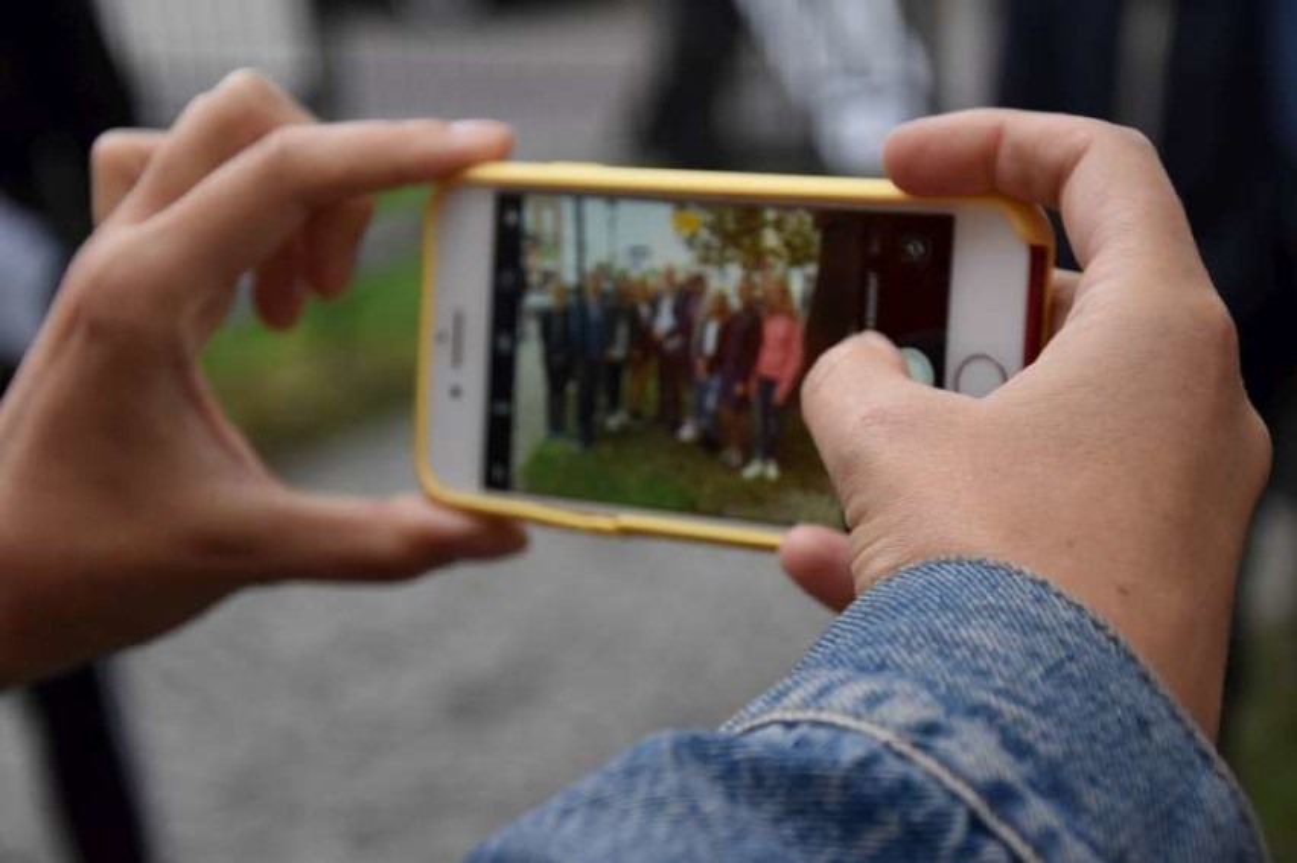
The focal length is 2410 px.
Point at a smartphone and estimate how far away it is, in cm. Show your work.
Location: (690, 337)
Endpoints: (420, 382), (1051, 268)
Size in the image = sqrt((1051 - 420)**2 + (382 - 268)**2) = 641 px
Physical size ~ 13.8 cm
Depth = focal length * physical size / size in the image = 2410 * 13.8 / 641 = 51.9 cm
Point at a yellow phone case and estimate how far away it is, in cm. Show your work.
Location: (661, 186)
Endpoints: (414, 414), (1040, 209)
Size in the image = sqrt((1040 - 414)**2 + (414 - 209)**2) = 659 px
Physical size ~ 13.9 cm
Depth = focal length * physical size / size in the image = 2410 * 13.9 / 659 = 50.8 cm
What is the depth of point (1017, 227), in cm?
47.0
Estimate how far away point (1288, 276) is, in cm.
71.2
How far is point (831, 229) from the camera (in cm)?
49.4
